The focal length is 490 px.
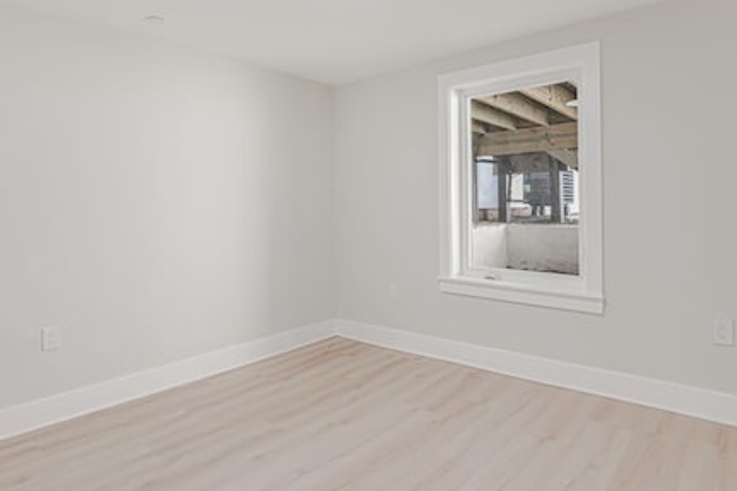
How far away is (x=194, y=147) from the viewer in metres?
3.46

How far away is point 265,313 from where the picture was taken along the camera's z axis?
157 inches

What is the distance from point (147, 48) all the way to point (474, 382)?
3.07m

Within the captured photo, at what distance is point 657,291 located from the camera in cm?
280

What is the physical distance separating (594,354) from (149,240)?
2923 mm

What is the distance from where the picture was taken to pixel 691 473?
2.18m

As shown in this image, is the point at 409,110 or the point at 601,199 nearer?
the point at 601,199

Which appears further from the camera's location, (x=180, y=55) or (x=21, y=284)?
(x=180, y=55)

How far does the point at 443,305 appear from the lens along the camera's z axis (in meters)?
3.81

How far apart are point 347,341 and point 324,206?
1.21m

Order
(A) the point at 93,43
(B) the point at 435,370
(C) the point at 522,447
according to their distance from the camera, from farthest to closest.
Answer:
1. (B) the point at 435,370
2. (A) the point at 93,43
3. (C) the point at 522,447

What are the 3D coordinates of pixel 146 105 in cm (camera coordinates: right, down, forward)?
(-144, -92, 319)

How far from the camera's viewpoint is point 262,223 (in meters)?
3.94

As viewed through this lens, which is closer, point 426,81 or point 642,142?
point 642,142

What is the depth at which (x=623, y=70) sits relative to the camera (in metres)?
2.82

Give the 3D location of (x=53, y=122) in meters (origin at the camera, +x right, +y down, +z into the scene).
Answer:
(-1.77, -0.70, 2.80)

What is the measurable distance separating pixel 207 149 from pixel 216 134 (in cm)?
14

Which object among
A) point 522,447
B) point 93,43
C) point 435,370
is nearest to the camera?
point 522,447

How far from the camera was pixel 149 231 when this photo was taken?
3.27m

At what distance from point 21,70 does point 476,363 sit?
3.36 m

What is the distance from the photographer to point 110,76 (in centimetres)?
301

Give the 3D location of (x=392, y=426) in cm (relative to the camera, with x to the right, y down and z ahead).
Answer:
(14, 97, 274)

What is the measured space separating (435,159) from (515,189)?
0.65 meters
